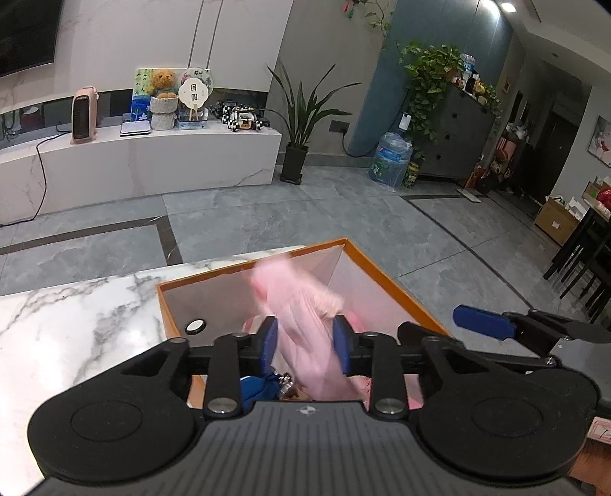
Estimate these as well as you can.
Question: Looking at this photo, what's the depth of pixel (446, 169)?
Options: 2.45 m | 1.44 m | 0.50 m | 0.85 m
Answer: 2.45 m

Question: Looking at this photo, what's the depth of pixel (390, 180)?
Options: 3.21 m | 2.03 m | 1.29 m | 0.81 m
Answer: 2.03 m

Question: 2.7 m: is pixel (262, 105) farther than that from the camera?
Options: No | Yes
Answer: No

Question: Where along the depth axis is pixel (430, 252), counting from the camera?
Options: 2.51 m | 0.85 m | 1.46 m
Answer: 1.46 m

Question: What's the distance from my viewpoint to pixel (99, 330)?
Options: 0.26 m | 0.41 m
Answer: 0.26 m

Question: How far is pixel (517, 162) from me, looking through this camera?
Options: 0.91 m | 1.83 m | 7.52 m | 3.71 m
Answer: 3.71 m

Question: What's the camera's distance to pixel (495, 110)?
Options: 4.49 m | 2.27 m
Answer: 2.27 m

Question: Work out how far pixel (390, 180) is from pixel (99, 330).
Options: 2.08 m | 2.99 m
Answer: 2.08 m

